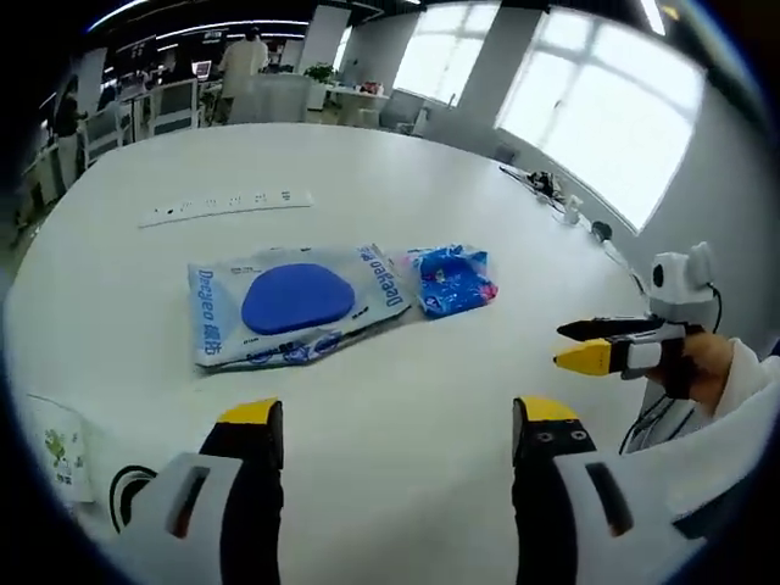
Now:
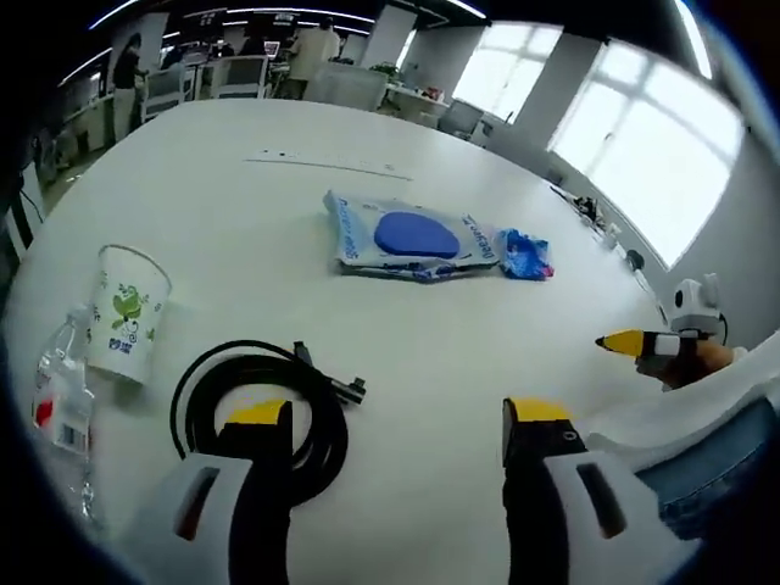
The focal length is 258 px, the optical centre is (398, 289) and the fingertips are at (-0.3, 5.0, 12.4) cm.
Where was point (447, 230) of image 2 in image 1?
[339, 278]
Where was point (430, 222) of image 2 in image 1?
[317, 271]
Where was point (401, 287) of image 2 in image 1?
[276, 376]
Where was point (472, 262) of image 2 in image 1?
[366, 322]
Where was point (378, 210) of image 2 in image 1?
[252, 270]
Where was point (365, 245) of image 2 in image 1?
[230, 330]
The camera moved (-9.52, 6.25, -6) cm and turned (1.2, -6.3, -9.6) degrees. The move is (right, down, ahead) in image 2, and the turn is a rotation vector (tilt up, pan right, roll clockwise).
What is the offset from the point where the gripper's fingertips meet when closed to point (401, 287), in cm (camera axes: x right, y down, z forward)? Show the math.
Match in image 1: (276, 376)
Lens distortion: too large to triangulate
Depth by eye ≈ 25.6 cm
Right of the camera = (x - centre x) · depth / focal length = (401 - 398) · 25.6 / 258 = 0.3 cm
Down from the camera = (y - centre y) · depth / focal length = (287 - 289) · 25.6 / 258 = -0.2 cm
Offset = (right, down, depth) - fingertips = (0.3, -0.2, 25.6) - (-0.3, 5.0, 12.4) = (0.6, -5.2, 13.2) cm
Would closing now pinch that exact spot? no
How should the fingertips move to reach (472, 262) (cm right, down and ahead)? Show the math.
Match in image 1: (366, 322)
Lens distortion: small
With the camera's turn undone = (366, 322) rotated by (-1.2, 6.3, 9.6) degrees = (389, 324)
Disparity in x = 389 - 472 = -83 px
Pixels from centre = 389 - 398 = -9 px
Depth = (focal length · move right - pixels from centre · move ahead) / disparity = (258 · (-9.52) - (-9) · (-6)) / (-83) = (-2456.16 - 54) / (-83) = -2510.16 / (-83) = 30.2 cm
Right of the camera ≈ 9.0 cm
Down from the camera ≈ -3.2 cm
Offset = (right, down, depth) - fingertips = (9.0, -3.2, 30.2) - (-0.3, 5.0, 12.4) = (9.3, -8.2, 17.8) cm
Would closing now pinch that exact spot? no
